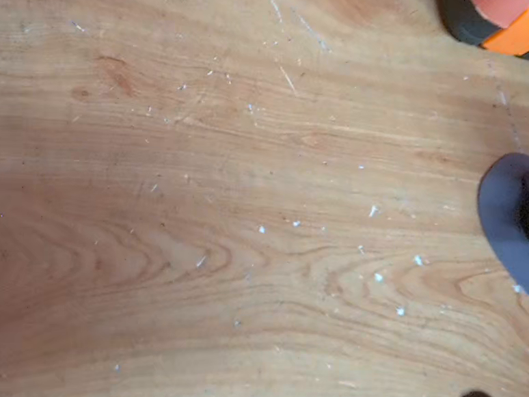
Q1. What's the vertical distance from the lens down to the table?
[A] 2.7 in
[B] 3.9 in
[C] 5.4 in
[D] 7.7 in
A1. D

